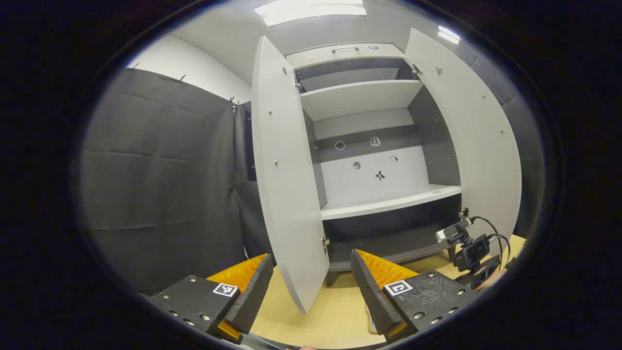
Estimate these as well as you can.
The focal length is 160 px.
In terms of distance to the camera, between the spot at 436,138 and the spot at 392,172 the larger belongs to the spot at 392,172.
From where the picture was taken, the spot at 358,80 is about 0.636 m away.
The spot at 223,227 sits 0.892 m from the camera.
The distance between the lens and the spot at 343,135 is 0.675 m.
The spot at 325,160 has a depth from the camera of 0.684 m.
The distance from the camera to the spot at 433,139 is 0.459 m.
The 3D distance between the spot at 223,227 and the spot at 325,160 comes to 0.834 m.
